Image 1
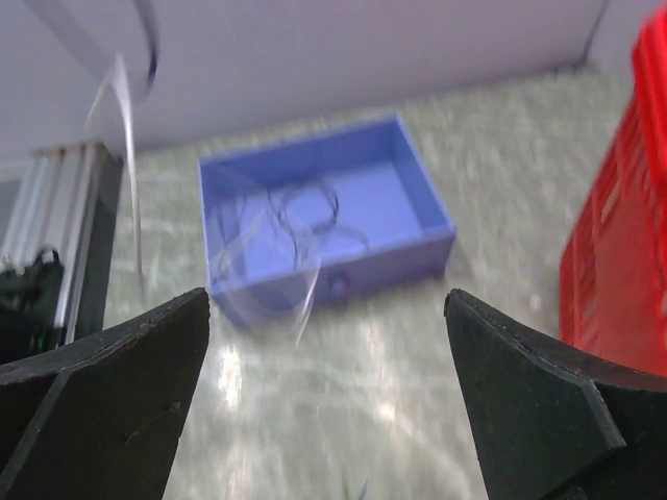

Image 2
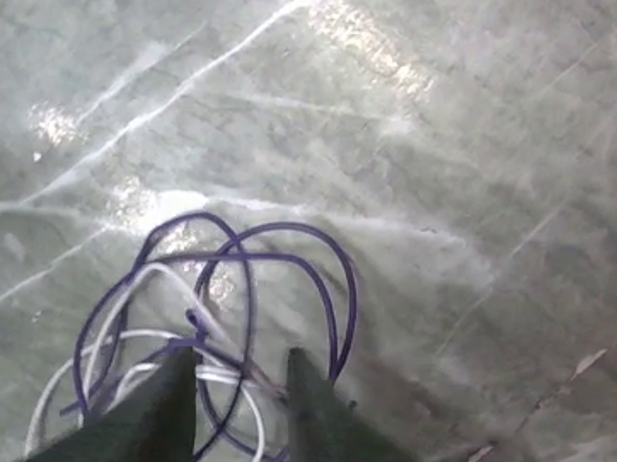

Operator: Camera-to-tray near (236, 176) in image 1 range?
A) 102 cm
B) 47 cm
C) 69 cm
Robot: B
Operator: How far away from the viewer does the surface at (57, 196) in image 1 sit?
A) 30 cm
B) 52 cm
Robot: B
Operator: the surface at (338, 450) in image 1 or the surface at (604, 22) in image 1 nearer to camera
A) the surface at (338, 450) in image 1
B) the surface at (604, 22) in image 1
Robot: A
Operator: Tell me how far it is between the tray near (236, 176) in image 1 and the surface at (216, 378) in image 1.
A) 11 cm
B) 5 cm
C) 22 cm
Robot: C
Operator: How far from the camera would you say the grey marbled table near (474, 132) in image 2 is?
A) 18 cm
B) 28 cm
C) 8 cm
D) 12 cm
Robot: A
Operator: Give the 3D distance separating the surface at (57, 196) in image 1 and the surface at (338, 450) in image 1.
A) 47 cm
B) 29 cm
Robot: A
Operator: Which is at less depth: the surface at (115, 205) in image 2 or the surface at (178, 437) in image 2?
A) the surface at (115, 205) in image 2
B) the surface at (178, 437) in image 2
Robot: B
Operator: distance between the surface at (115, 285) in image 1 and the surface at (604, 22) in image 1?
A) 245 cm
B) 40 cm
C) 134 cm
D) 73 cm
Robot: D
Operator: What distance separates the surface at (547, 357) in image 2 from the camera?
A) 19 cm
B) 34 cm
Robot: A
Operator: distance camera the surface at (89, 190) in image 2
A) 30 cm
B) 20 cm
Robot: B
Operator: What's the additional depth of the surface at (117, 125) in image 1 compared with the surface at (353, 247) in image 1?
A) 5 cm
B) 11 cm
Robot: B
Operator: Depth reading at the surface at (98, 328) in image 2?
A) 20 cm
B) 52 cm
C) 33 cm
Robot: A
